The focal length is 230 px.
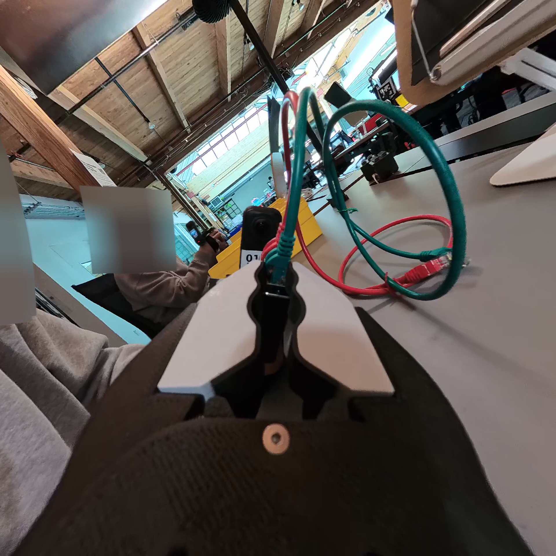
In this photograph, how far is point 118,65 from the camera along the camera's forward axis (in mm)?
3150

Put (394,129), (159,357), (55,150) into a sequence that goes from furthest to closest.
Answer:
(394,129)
(55,150)
(159,357)

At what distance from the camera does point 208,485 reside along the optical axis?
0.044 metres

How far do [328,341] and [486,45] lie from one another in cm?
27.4

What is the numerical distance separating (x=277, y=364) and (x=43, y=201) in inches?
219.85

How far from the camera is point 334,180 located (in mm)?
213

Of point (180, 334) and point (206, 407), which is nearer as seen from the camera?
point (206, 407)

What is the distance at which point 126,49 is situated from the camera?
3.040 meters

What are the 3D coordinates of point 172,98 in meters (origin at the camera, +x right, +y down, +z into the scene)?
(-1.845, -3.149, 4.088)

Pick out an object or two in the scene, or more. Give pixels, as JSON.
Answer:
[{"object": "green ethernet cord", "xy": [293, 192]}]

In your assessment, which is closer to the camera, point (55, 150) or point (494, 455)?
point (494, 455)

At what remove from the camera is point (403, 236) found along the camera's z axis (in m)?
0.314

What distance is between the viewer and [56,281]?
328.3 centimetres

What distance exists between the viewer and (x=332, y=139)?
4.496 metres

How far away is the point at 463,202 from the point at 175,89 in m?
5.723

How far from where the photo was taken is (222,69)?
461.6cm

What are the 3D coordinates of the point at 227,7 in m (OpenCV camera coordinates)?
(-0.297, -1.602, 1.380)

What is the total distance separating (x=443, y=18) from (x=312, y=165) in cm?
432.7
